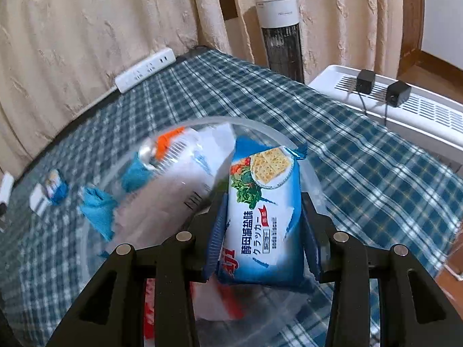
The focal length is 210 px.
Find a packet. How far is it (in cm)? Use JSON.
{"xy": [261, 251], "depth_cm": 9.3}
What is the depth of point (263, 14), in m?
0.495
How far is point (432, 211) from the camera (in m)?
0.121
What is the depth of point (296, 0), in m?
0.475
